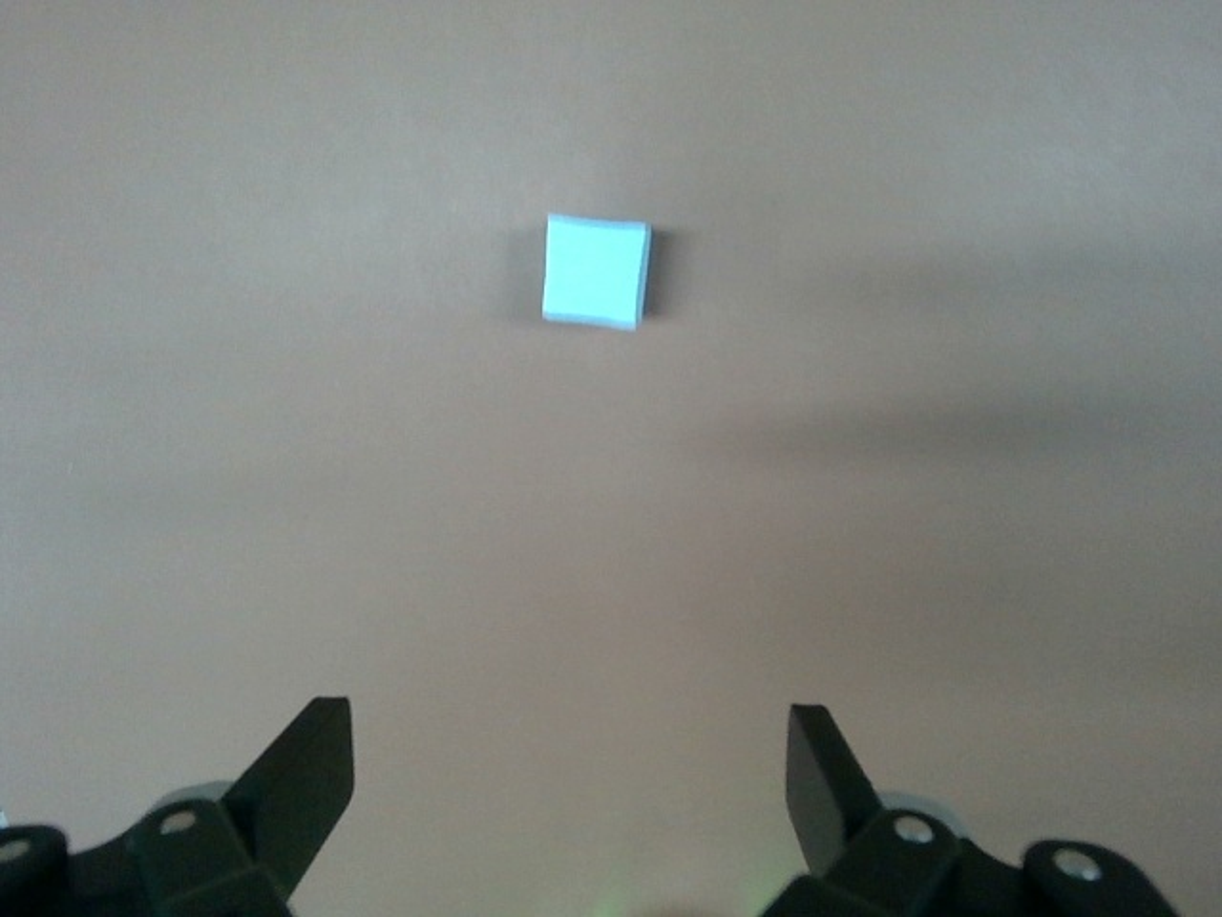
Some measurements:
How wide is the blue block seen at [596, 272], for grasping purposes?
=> approximately 6.2 centimetres
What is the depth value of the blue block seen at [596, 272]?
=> approximately 46.2 centimetres
